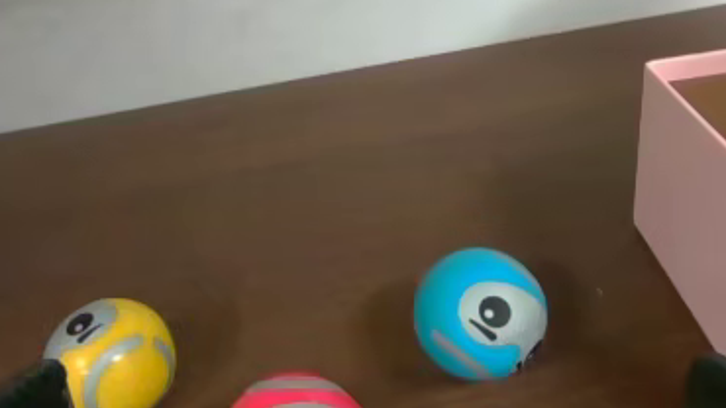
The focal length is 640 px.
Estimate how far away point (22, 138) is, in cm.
60.0
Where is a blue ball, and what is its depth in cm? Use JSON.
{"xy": [481, 305], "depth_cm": 26.3}
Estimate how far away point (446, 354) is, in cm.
27.1
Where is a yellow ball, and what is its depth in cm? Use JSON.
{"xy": [110, 342], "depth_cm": 27.7}
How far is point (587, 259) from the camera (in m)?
0.35
